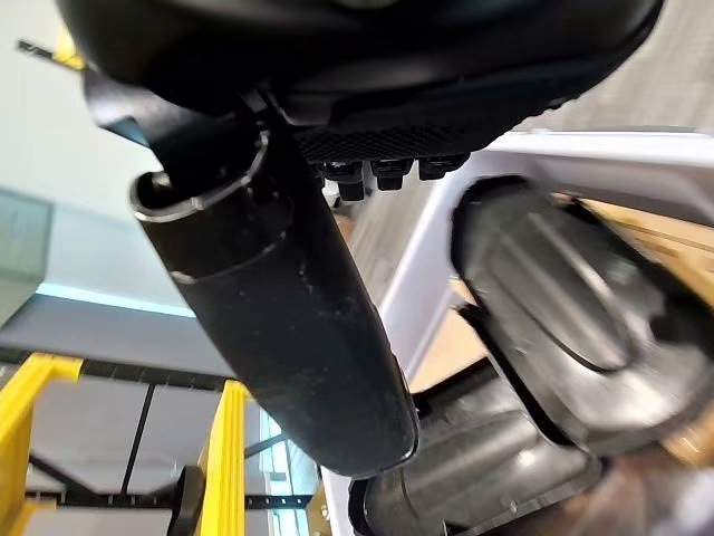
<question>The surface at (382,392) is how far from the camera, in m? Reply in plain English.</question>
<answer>The surface at (382,392) is at a depth of 0.080 m.</answer>
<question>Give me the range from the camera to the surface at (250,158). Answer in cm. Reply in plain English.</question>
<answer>From where the picture was taken, the surface at (250,158) is about 5.3 cm away.</answer>
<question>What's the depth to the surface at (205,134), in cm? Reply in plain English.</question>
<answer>The surface at (205,134) lies at roughly 5.1 cm from the camera.</answer>
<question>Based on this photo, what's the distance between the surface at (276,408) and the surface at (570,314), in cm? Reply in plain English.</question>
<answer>The real-world distance between the surface at (276,408) and the surface at (570,314) is approximately 26.3 cm.</answer>
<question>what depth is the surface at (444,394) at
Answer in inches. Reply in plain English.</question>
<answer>The surface at (444,394) appears at a camera distance of 14.9 in.</answer>
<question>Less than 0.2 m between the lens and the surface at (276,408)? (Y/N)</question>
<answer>Y.</answer>
